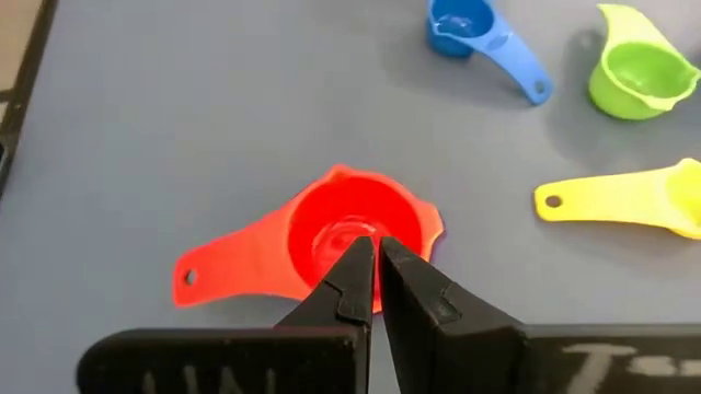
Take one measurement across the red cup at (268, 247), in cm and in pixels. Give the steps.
Actual size ≈ 14.2 cm
Edges: (173, 278), (421, 200)
Size in pixels = √((421 − 173)² + (278 − 200)²) = 260 px
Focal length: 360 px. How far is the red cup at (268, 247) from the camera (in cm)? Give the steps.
Depth = focal length × actual size / size in pixels = 360 × 14.2 / 260 = 19.7 cm
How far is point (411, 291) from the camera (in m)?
0.072
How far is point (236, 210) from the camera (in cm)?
26.5
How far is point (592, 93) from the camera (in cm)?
29.6
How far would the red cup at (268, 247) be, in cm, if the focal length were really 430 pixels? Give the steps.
Depth = focal length × actual size / size in pixels = 430 × 14.2 / 260 = 23.5 cm
